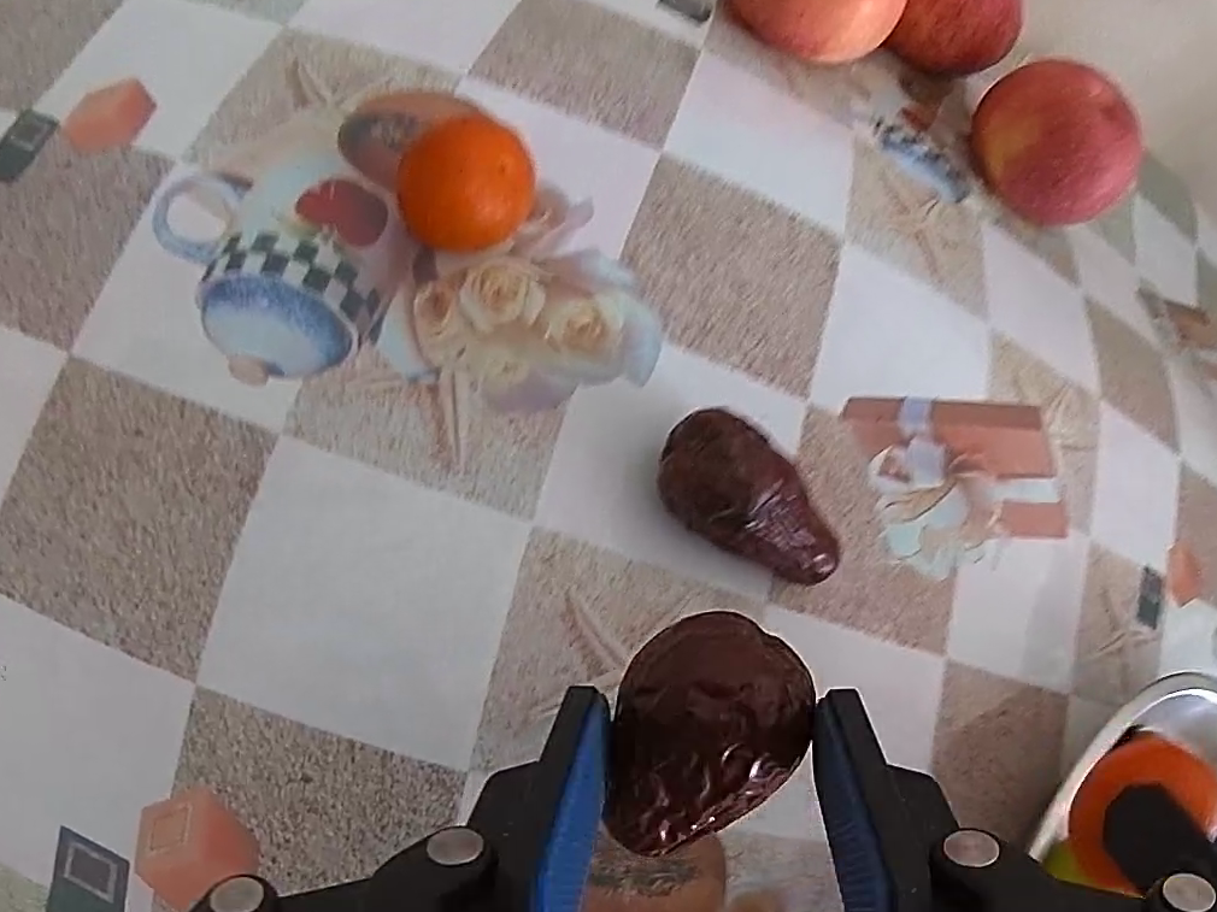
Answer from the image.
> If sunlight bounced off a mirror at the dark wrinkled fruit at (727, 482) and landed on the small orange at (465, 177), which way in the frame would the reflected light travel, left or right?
Left
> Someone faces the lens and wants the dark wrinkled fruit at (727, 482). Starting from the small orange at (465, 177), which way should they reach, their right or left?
Left
